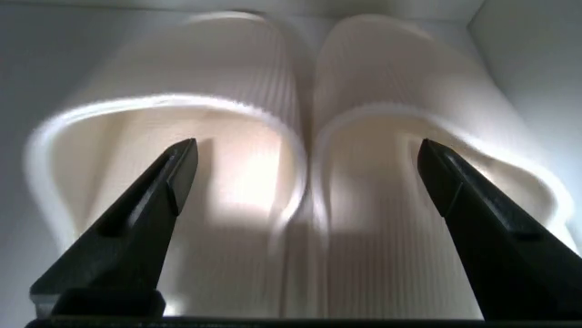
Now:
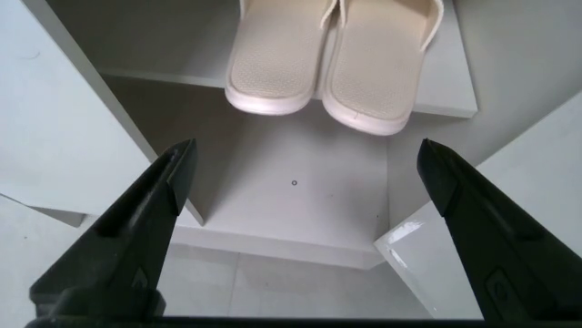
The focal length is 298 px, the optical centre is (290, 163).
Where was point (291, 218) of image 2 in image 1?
out of view
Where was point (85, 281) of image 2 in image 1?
on the gripper
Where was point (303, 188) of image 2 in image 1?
out of view
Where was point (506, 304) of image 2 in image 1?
on the gripper
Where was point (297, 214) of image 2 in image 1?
out of view
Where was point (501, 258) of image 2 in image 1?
on the gripper
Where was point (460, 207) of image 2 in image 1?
on the gripper
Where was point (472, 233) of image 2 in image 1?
on the gripper
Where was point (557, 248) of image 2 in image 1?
on the gripper
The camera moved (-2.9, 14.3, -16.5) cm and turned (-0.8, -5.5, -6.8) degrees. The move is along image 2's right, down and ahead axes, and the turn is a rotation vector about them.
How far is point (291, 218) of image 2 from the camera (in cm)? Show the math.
Same point in image 1: out of view, so can't triangulate
Depth ~ 38.5 cm
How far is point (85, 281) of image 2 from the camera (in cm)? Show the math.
Same point in image 1: it moves with the camera, so can't triangulate
Depth ~ 6.2 cm
